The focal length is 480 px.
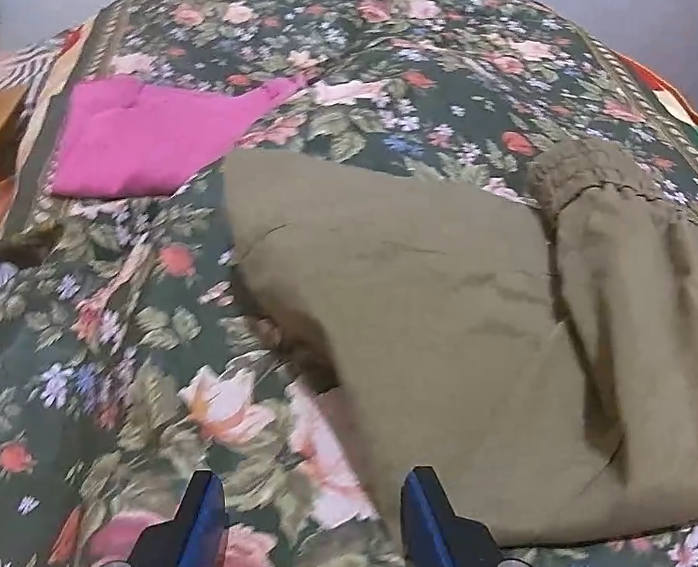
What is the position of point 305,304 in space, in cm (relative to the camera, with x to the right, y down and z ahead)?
(-1.4, 0.7, 15.8)

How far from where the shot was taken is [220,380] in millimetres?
170

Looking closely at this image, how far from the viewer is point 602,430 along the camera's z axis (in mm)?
115

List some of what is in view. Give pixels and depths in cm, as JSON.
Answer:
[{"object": "folded pink garment", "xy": [148, 139], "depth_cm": 38.9}, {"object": "floral bedspread", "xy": [154, 406], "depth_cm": 15.2}, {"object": "olive-green pants", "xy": [505, 328], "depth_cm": 14.8}]

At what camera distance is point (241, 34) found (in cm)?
56.4

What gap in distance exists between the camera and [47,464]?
0.641ft

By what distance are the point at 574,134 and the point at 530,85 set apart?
132mm

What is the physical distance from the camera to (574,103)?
47.7 centimetres

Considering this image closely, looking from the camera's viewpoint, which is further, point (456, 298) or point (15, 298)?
point (15, 298)

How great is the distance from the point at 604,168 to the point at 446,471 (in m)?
0.173

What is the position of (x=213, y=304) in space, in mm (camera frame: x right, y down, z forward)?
(-59, 8, 201)

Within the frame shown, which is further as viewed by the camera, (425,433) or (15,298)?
(15,298)

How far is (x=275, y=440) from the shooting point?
5.76 inches

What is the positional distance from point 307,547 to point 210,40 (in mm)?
610

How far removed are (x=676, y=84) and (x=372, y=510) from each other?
2423 millimetres

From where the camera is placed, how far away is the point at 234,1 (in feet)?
1.917

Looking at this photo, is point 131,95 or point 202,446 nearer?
point 202,446

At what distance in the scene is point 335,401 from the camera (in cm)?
15.5
